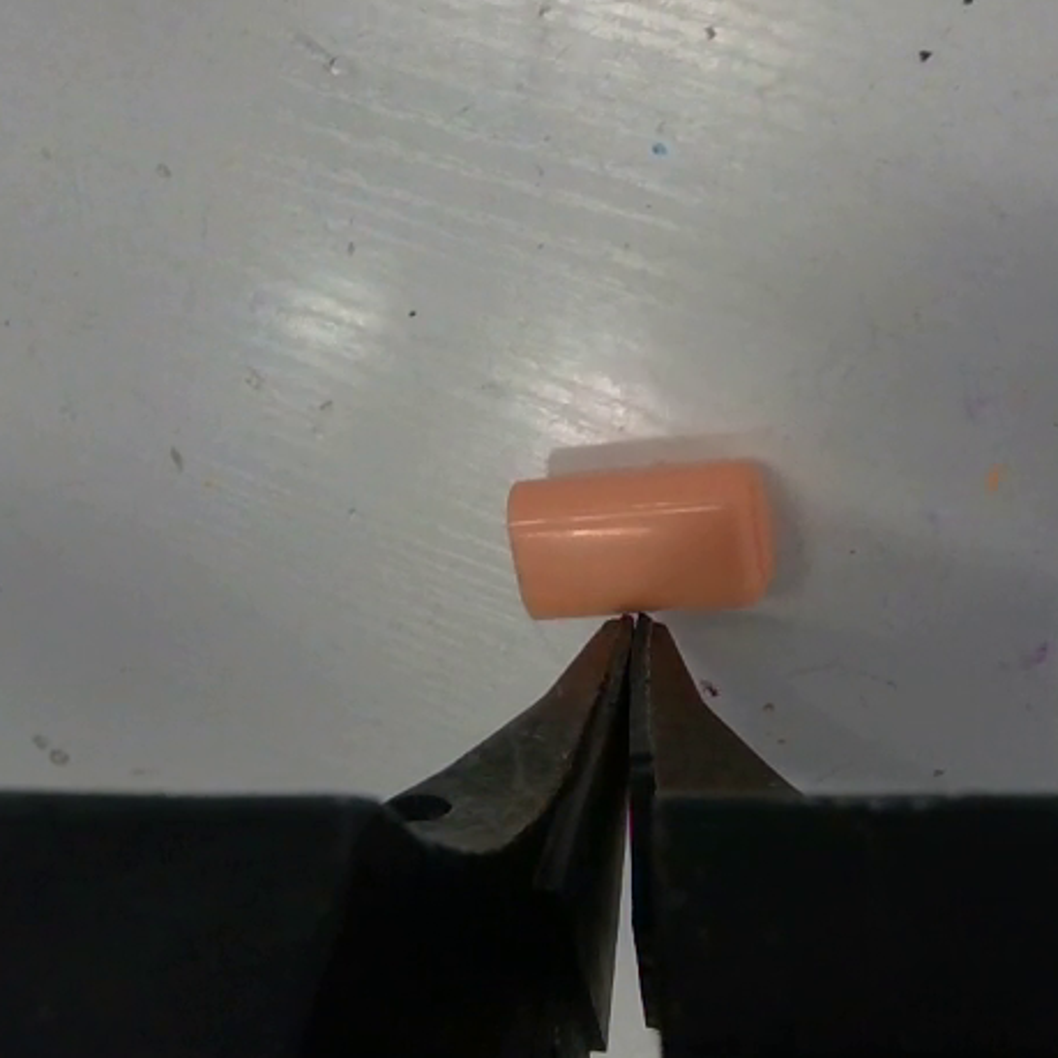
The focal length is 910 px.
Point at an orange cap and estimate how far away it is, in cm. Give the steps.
Position in the image: (671, 535)
Endpoints: (512, 550), (772, 531)
Apparent span = √((772 - 512)² + (550 - 531)²) = 261 px
Physical span ≈ 4.2 cm
Depth = focal length · physical span / apparent span = 910 · 4.2 / 261 = 14.6 cm
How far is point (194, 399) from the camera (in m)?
0.164
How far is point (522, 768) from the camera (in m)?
0.087
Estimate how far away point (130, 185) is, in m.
0.152
